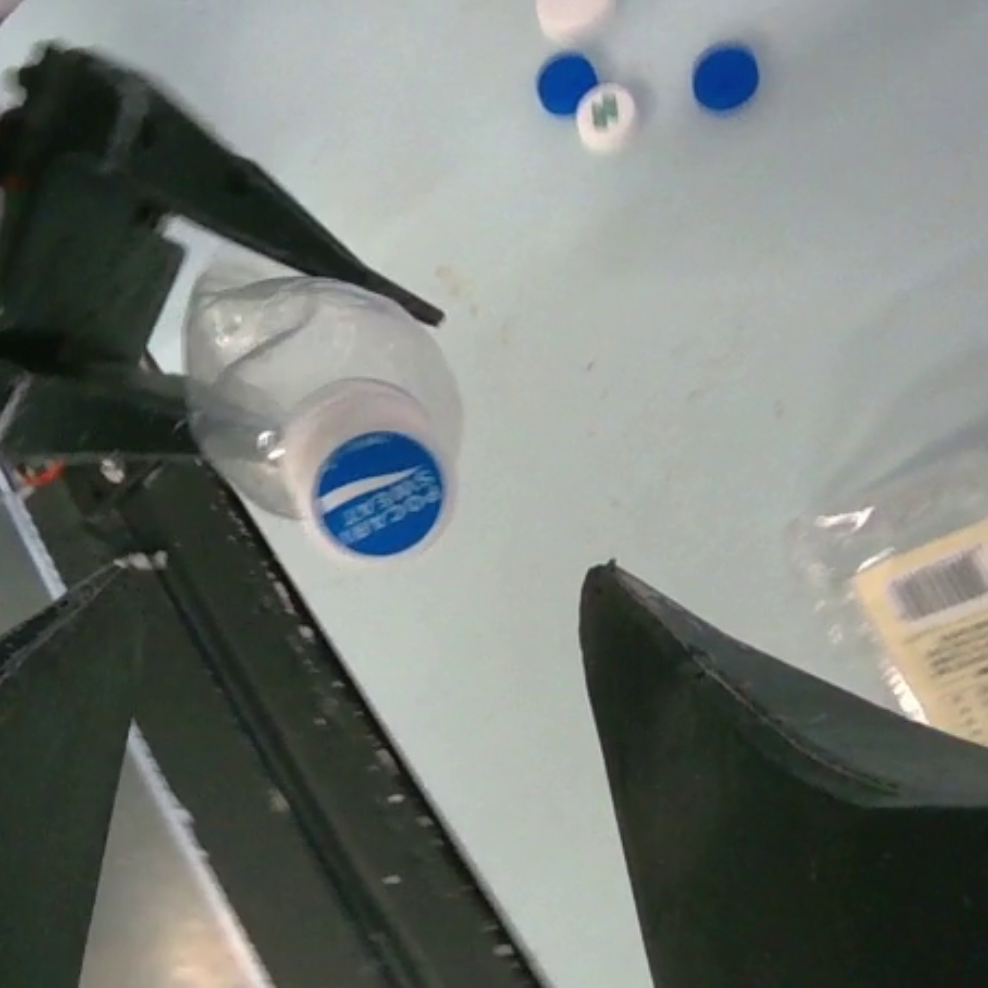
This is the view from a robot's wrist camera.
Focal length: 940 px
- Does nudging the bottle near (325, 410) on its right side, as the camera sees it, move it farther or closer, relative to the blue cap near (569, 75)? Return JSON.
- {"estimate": "farther"}
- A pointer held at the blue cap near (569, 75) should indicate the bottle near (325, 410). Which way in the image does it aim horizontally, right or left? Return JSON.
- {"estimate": "left"}
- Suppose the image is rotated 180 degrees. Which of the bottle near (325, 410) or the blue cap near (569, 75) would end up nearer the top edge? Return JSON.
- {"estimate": "the bottle"}
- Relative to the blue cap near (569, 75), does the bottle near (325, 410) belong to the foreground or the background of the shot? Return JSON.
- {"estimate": "the foreground"}
